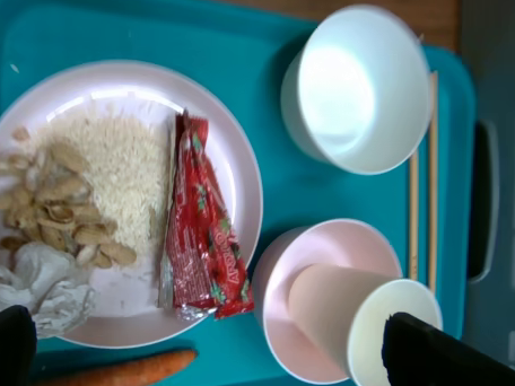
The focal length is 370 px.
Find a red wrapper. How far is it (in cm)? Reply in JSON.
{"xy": [202, 245], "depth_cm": 23.5}
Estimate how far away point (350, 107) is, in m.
0.31
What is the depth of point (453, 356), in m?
0.07
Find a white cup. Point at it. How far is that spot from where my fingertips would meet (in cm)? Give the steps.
Where the fingertips would meet: at (206, 326), depth ≈ 9.5 cm
White cup: at (346, 298), depth ≈ 23.3 cm
Ahead = object depth − fingertip depth = 23.3 − 9.5 = 13.8 cm
Right of the fingertips ≈ 8.8 cm
Down from the fingertips ≈ 3.2 cm
Straight-line distance = √(ahead² + right² + down²) = √(13.8² + 8.8² + 3.2²) = 16.7 cm
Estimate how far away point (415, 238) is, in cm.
33.8
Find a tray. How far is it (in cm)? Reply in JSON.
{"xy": [44, 32], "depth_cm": 23.7}
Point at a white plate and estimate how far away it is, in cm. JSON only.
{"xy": [137, 88], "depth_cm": 24.8}
